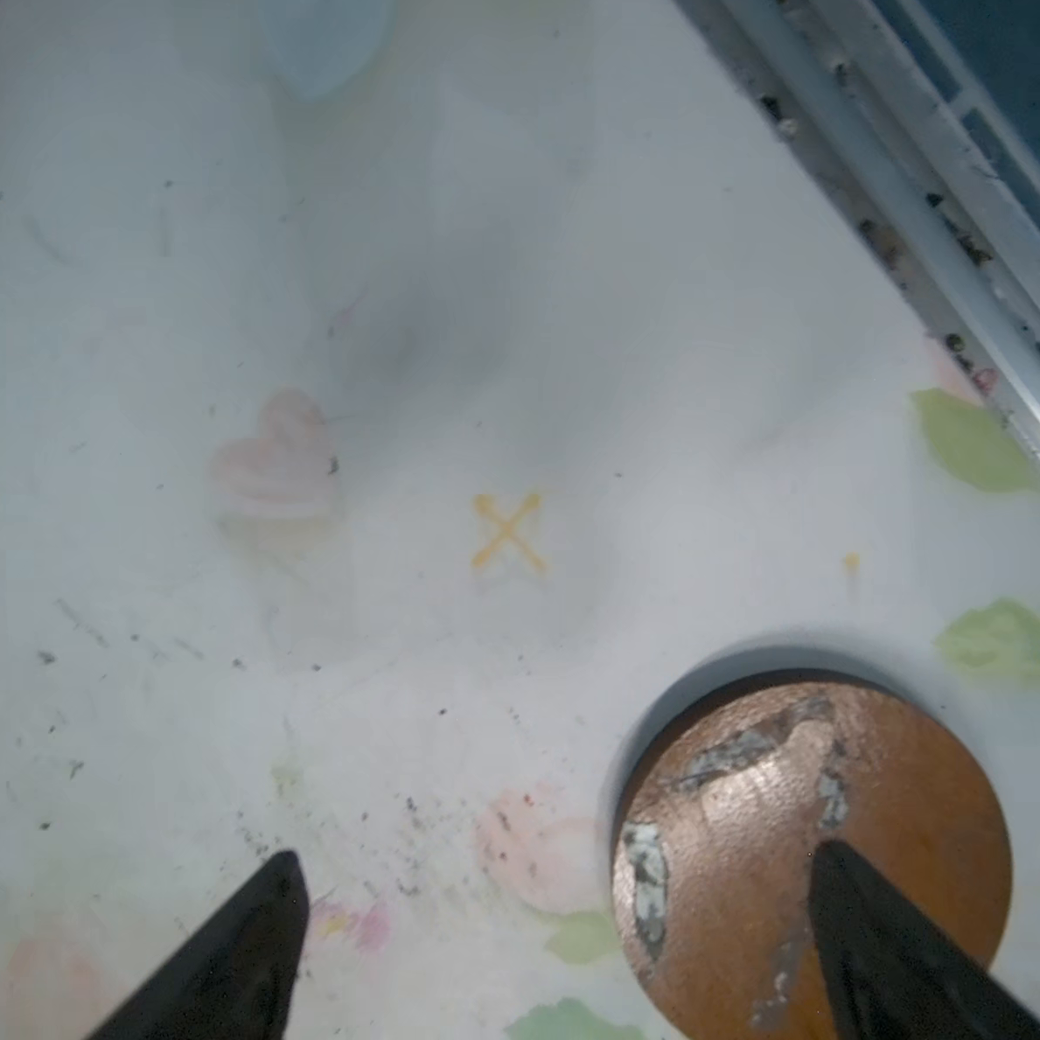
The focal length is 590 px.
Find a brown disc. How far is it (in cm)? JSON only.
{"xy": [797, 761], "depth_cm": 15.9}
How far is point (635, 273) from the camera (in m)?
0.158
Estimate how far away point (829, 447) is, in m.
0.162
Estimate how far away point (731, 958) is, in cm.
16.5
